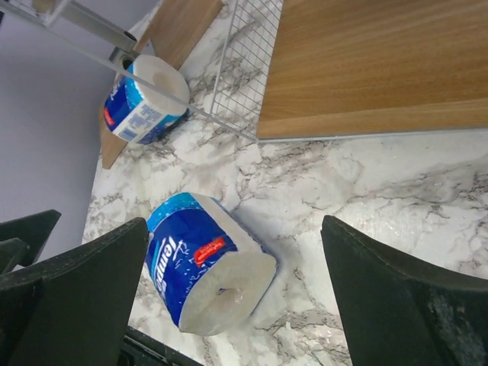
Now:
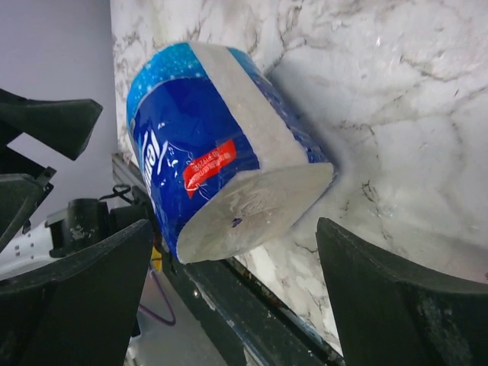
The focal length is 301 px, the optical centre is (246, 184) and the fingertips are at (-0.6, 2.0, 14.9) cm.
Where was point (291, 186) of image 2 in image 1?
[254, 269]
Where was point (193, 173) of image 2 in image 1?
[200, 254]
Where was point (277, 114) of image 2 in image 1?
[242, 229]
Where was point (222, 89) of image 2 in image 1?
[212, 215]
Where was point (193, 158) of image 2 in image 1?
[199, 246]
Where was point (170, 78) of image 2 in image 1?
[181, 208]
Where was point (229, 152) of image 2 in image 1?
[221, 242]
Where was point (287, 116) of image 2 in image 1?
[248, 231]
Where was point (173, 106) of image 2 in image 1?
[183, 222]
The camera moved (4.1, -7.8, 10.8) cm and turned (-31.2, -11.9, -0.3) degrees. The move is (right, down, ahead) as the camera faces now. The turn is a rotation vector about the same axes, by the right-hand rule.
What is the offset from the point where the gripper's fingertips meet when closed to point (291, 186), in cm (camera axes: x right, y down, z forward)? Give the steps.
Same point in image 1: (254, 269)
Lens distortion: small
Corrected for the turn = (254, 269) rotated by (31.2, 11.9, 0.3) degrees = (319, 101)
Disparity in y = 101 - 186 = -85 px
Pixels from centre = 101 - 184 = -83 px
Depth = (focal length * move down - pixels from centre * move ahead) / disparity = (301 * (-7.8) - (-83) * 10.8) / (-85) = (-2347.8 - (-896.4)) / (-85) = -1451.4 / (-85) = 17.1 cm
Right of the camera = (x - centre x) * depth / focal length = (291 - 246) * 17.1 / 301 = 2.6 cm
Down from the camera = (y - centre y) * depth / focal length = (186 - 184) * 17.1 / 301 = 0.1 cm
From the fingertips = (right, down, depth) - fingertips = (2.6, 0.1, 17.1) - (-0.6, 2.0, 14.9) = (3.2, -1.9, 2.2) cm
Would closing now pinch that exact spot? no
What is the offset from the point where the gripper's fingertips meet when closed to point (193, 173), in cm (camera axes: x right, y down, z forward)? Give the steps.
Same point in image 1: (200, 254)
Lens distortion: small
Corrected for the turn = (200, 254) rotated by (31.2, 11.9, 0.3) degrees = (264, 85)
Disparity in y = 85 - 173 = -88 px
Pixels from centre = 85 - 184 = -99 px
Depth = (focal length * move down - pixels from centre * move ahead) / disparity = (301 * (-7.8) - (-99) * 10.8) / (-88) = (-2347.8 - (-1069.2)) / (-88) = -1278.6 / (-88) = 14.5 cm
Right of the camera = (x - centre x) * depth / focal length = (193 - 246) * 14.5 / 301 = -2.6 cm
Down from the camera = (y - centre y) * depth / focal length = (173 - 184) * 14.5 / 301 = -0.5 cm
From the fingertips = (right, down, depth) - fingertips = (-2.6, -0.5, 14.5) - (-0.6, 2.0, 14.9) = (-2.0, -2.5, -0.4) cm
Would closing now pinch that exact spot? no
